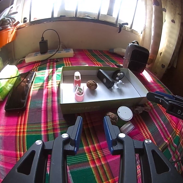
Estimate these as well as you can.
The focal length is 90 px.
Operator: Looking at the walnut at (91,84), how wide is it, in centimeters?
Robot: About 3.0 cm
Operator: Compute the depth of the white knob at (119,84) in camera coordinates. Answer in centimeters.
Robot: About 25.1 cm
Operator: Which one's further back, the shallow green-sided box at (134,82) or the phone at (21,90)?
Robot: The shallow green-sided box
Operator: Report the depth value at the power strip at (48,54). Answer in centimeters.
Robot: About 34.9 cm
